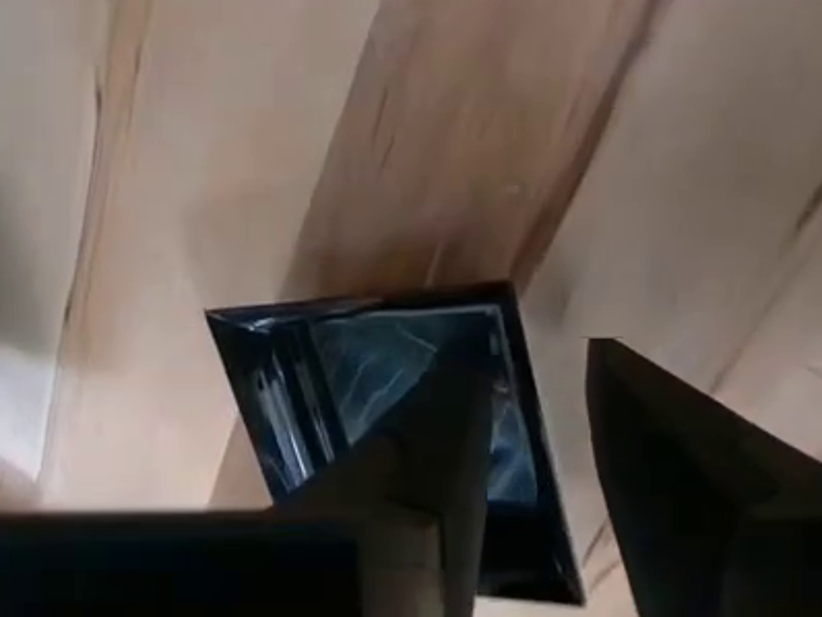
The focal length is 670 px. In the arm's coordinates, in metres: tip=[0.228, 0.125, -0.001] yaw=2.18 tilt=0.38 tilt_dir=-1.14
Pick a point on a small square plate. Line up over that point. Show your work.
Small square plate: pixel (327, 372)
Spot straight below the gripper: (548, 363)
Error right in the image ≈ -0.035 m
Error up in the image ≈ -0.003 m
Image right, in the arm's axes = (cos(yaw), sin(yaw)) = (cos(2.18), sin(2.18)) = (-0.572, 0.820)
Image up, in the arm's axes = (-sin(yaw), cos(yaw)) = (-0.820, -0.572)
Move = error right · image right + error up · image up = -0.035 · (-0.572, 0.820) + (-0.003) · (-0.820, -0.572) = (0.022, -0.027) m
Goal = tip + move = (0.228, 0.125) + (0.022, -0.027) = (0.250, 0.098) m
Length of the move = √(0.022² + (-0.027)²) = 0.035 m
Already lined up (within 0.02 m)? 0.035 ≥ 0.02, so no
